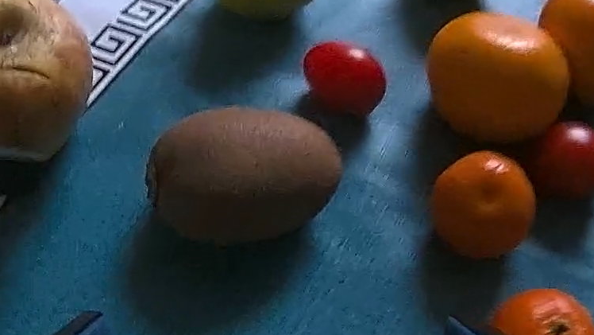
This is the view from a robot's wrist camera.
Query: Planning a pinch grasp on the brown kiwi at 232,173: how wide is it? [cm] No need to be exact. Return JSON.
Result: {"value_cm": 5}
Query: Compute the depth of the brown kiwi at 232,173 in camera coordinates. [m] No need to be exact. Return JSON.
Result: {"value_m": 0.19}
